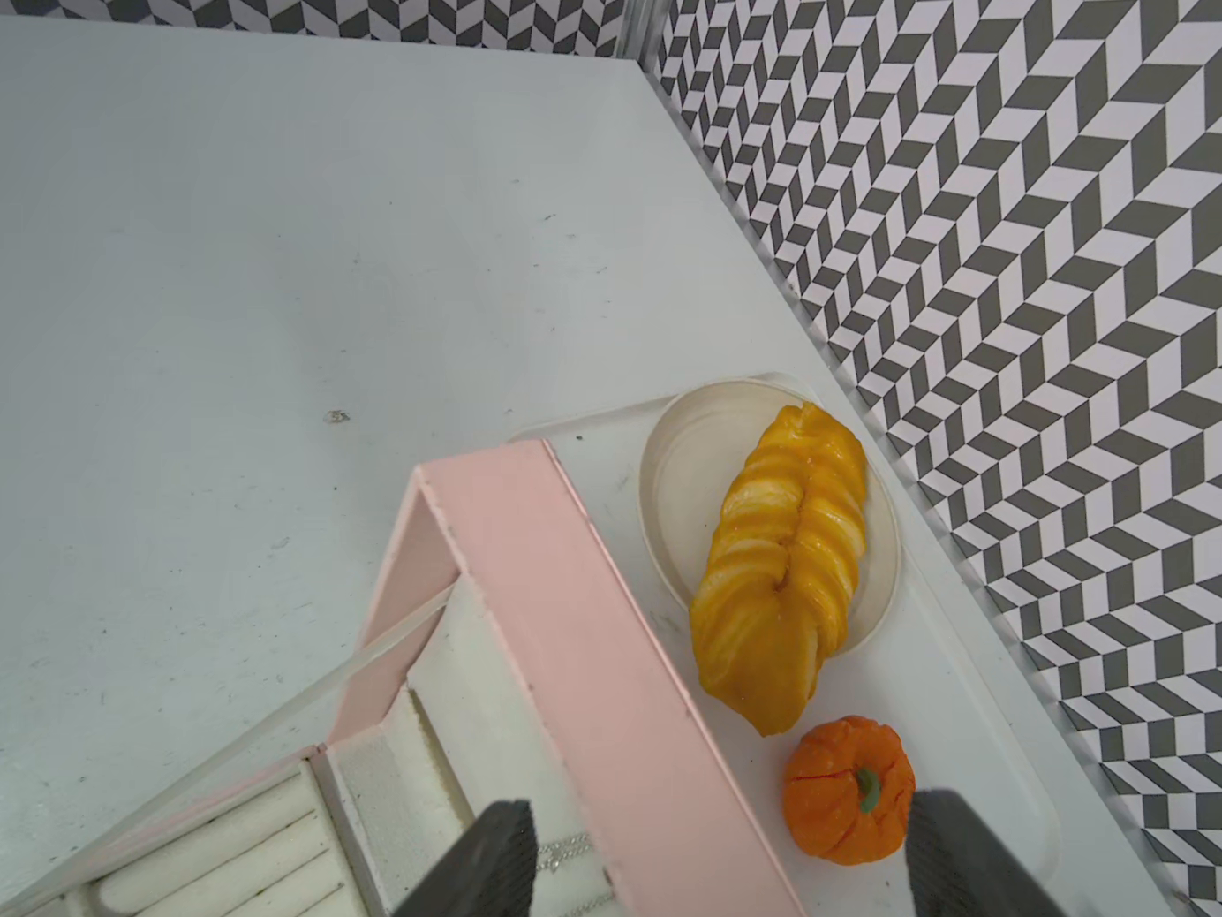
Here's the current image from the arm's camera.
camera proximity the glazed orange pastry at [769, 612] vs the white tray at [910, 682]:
glazed orange pastry
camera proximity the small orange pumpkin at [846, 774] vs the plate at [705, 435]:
small orange pumpkin
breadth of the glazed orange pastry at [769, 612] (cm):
10
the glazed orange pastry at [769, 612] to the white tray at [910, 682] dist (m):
0.16
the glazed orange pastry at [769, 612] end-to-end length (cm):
21
